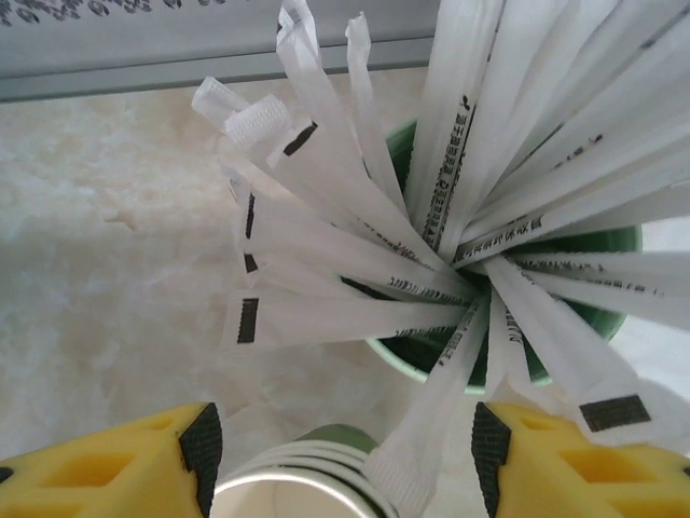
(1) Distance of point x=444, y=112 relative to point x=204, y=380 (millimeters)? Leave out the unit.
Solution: 253
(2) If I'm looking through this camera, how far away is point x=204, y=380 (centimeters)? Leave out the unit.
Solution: 30.5
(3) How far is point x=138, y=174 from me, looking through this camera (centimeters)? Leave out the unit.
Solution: 34.2
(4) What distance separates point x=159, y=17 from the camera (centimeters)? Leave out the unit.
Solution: 33.4
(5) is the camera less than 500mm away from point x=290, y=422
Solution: Yes
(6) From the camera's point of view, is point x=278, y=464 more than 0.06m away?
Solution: Yes
